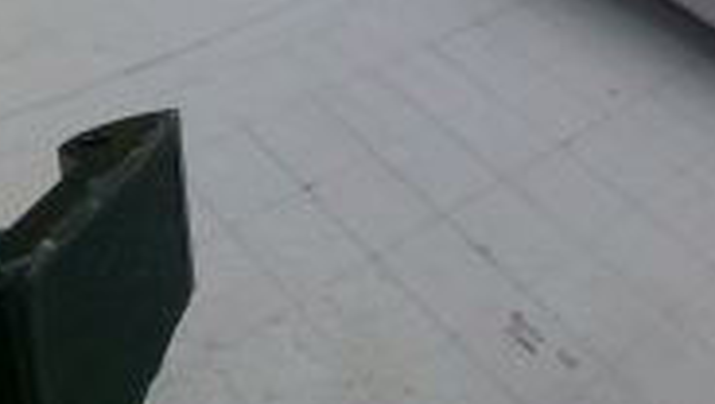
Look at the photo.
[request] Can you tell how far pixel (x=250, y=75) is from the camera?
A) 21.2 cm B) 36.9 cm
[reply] A
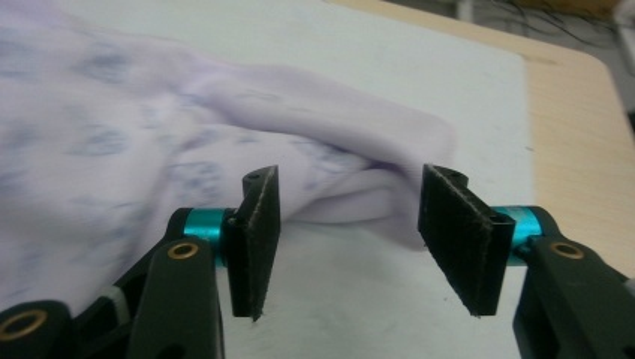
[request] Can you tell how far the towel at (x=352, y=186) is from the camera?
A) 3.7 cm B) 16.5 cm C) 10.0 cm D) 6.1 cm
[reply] B
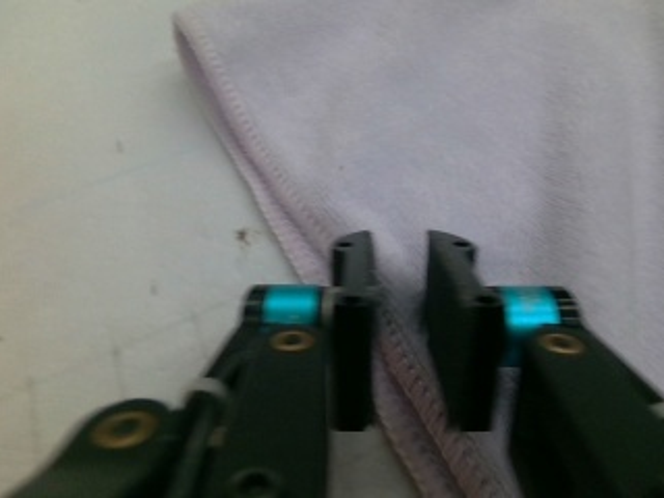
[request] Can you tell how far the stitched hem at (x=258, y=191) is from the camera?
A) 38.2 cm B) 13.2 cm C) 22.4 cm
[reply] B
